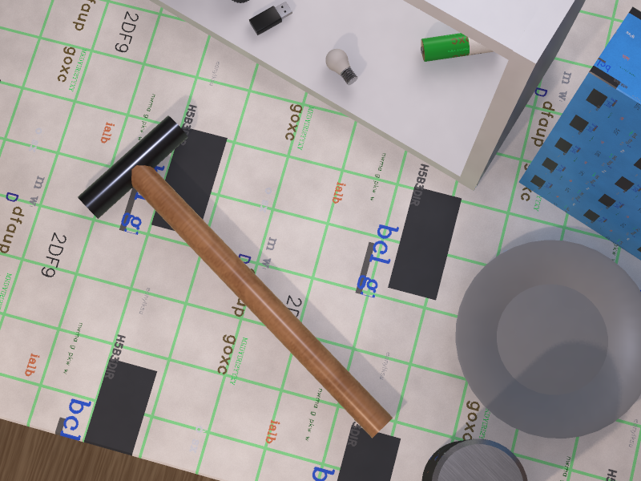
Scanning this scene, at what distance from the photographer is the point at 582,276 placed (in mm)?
930

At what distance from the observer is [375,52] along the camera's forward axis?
0.969 metres

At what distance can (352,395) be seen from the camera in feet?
2.946

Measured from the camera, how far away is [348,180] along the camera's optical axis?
96.2 cm

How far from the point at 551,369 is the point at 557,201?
5.88 inches

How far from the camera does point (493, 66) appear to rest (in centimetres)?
96.4

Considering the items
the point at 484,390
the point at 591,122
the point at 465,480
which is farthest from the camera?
the point at 484,390

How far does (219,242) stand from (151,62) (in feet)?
0.631

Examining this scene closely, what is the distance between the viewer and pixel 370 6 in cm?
97.8

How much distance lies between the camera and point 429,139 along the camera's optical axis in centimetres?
95.1

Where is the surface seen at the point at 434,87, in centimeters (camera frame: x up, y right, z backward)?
(13.9, 10.4, -96.1)

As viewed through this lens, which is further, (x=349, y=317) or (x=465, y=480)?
(x=349, y=317)

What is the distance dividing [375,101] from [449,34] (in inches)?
3.52

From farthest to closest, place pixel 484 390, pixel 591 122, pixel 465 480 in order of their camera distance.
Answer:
pixel 484 390 → pixel 465 480 → pixel 591 122

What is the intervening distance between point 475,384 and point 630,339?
142 millimetres

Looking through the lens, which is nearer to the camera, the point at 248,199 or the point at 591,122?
the point at 591,122

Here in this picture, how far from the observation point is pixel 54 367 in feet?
3.063

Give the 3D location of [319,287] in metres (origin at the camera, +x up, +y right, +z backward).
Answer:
(-0.042, -0.001, -0.943)

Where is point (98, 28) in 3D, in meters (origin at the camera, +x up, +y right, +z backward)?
(0.201, -0.211, -0.997)

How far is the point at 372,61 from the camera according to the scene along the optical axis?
3.173 ft

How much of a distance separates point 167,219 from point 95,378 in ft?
0.508

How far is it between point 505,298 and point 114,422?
1.182 ft

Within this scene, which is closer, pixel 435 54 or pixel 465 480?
pixel 465 480
